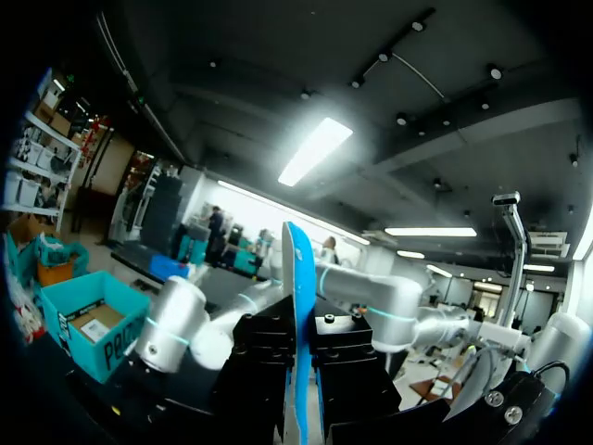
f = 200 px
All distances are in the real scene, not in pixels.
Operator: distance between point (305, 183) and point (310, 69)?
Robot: ~286.1 centimeters
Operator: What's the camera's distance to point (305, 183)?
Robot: ~441.0 centimeters
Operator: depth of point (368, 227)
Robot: ~503.1 centimeters
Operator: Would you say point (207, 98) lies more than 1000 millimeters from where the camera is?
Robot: yes
